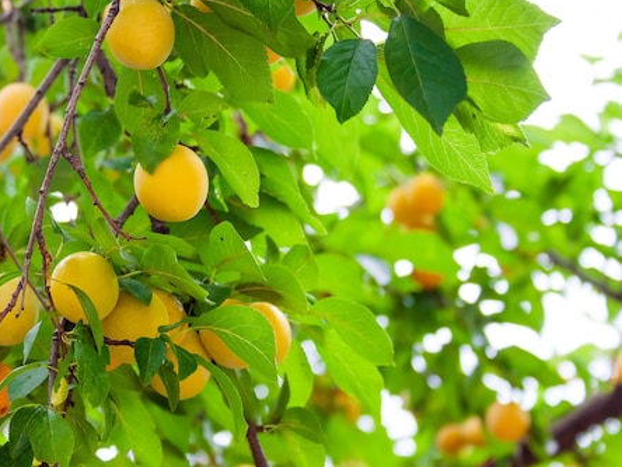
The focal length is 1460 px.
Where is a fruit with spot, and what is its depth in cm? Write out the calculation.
Position in the image: (173, 187)
Edge pixels: (144, 208), (203, 163)
Apparent size = sqrt((203 - 144)^2 + (208 - 163)^2) = 74 px
Physical size ≈ 3.1 cm
Depth = focal length * physical size / apparent size = 1460 * 3.1 / 74 = 61.2 cm
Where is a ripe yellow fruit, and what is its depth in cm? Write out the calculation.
Position in the image: (132, 326)
Edge pixels: (107, 366), (154, 293)
Apparent size = sqrt((154 - 107)^2 + (366 - 293)^2) = 87 px
Physical size ≈ 3.6 cm
Depth = focal length * physical size / apparent size = 1460 * 3.6 / 87 = 60.4 cm
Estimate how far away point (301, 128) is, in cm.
70.0
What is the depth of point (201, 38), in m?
0.62
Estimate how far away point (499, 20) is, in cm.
57.2
